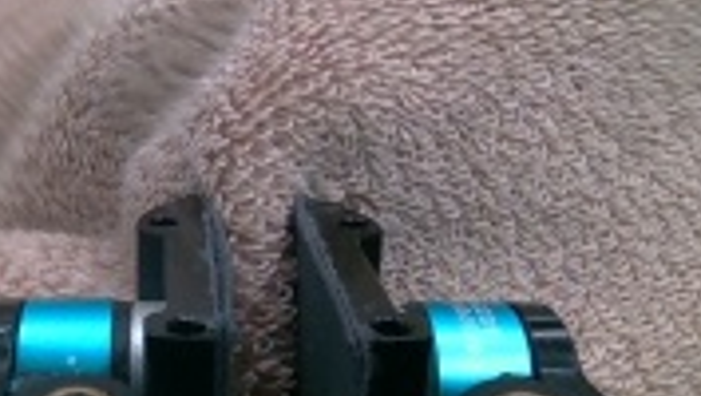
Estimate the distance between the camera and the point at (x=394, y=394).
81 millimetres
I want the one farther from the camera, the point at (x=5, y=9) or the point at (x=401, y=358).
the point at (x=5, y=9)
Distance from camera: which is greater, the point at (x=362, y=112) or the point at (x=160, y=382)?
the point at (x=362, y=112)
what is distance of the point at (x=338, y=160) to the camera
124 millimetres
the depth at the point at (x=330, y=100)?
124 millimetres
